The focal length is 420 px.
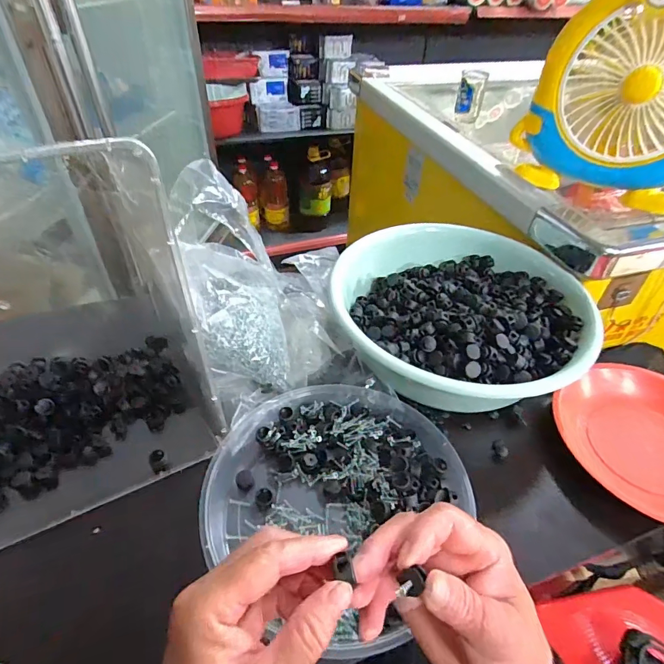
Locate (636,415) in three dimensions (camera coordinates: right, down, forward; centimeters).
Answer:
(34.0, 9.4, 47.2)

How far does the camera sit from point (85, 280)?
105.0 cm

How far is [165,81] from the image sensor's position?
4.026 feet

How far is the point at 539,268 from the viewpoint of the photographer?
0.550m

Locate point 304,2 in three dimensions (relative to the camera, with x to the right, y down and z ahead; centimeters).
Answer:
(-10.1, -118.8, 152.1)

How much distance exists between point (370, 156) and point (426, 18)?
3.374 feet

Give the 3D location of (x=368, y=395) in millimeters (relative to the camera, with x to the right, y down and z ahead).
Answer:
(40, 71, 473)

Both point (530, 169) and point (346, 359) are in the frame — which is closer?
point (346, 359)

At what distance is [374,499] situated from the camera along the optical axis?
394 millimetres

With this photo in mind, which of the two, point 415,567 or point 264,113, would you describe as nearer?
point 415,567

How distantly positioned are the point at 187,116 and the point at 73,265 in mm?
580

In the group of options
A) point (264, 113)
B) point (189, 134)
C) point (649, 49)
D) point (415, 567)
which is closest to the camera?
point (415, 567)

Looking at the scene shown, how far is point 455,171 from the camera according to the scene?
2.481 feet

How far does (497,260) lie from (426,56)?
1724 millimetres

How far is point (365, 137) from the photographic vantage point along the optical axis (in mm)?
1138

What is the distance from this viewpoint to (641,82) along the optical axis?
0.537 metres

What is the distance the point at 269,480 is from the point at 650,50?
0.708 meters

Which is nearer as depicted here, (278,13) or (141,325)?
(141,325)

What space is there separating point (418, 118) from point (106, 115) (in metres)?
0.598

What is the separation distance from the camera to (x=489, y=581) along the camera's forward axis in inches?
9.31

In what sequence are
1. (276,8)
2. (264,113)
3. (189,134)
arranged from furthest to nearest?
(264,113)
(276,8)
(189,134)

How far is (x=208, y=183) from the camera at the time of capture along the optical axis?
1.398ft

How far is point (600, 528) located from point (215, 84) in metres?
1.721
